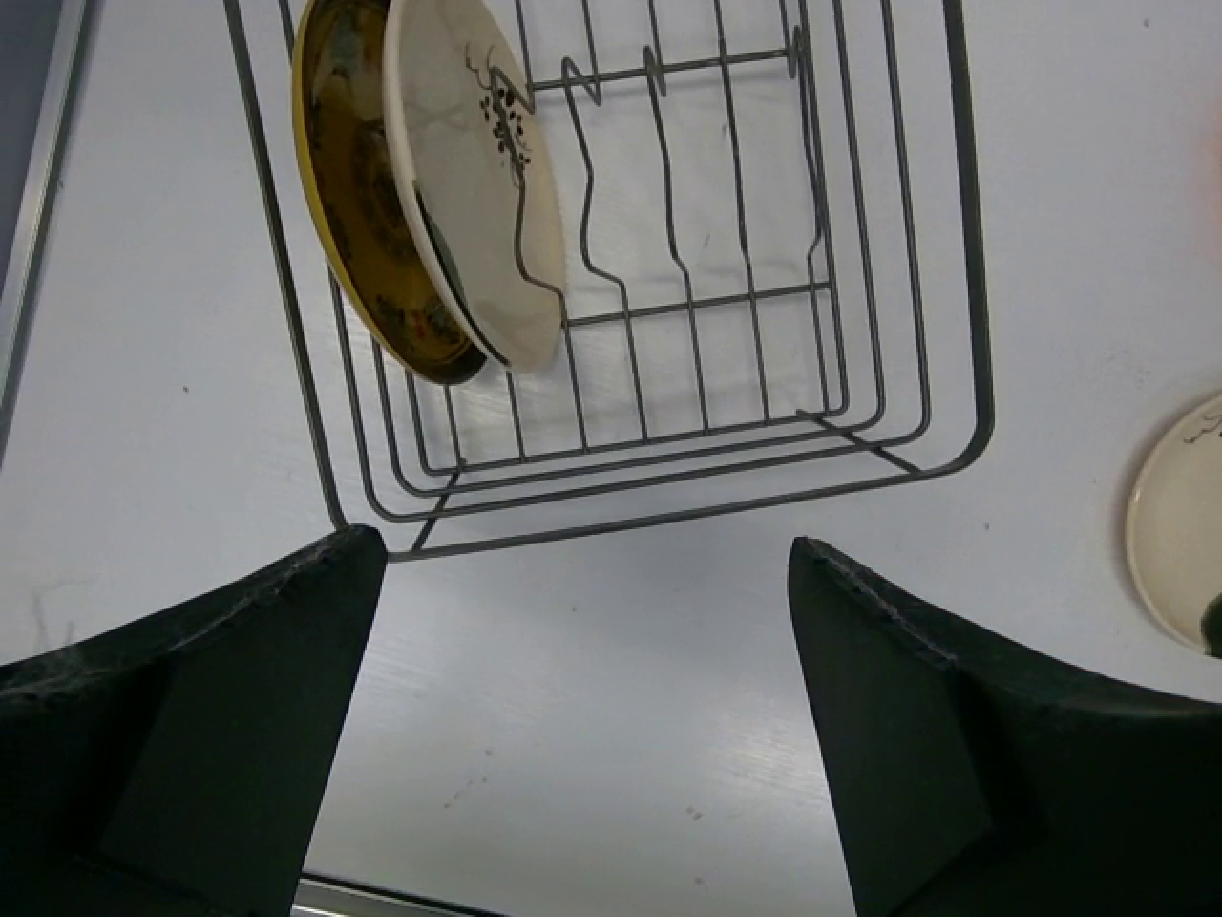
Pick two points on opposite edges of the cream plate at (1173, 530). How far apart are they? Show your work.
Real size ≈ 11.1 cm
Edges: (1174, 428), (1174, 631)
Apparent size = 631 - 428 = 203 px
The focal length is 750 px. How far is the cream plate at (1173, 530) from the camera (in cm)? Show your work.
Distance = focal length · real size / apparent size = 750 · 11.1 / 203 = 41.0 cm
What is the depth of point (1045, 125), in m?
0.381
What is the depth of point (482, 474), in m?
0.384
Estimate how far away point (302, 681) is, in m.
0.115
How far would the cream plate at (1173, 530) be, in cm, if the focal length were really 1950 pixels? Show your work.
Distance = focal length · real size / apparent size = 1950 · 11.1 / 203 = 106.6 cm
